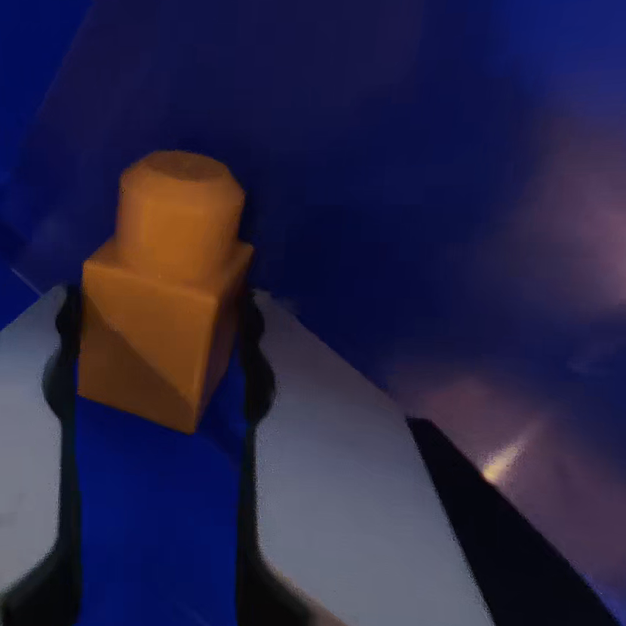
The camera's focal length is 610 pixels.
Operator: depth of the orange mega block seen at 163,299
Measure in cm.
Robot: 12.6 cm
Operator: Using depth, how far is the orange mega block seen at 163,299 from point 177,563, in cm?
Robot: 7.3 cm
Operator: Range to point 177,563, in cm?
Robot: 15.1 cm
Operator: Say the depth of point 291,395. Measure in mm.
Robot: 100 mm
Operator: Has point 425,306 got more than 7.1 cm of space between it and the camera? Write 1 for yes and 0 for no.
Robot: 1
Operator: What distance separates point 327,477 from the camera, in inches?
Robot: 3.3 in
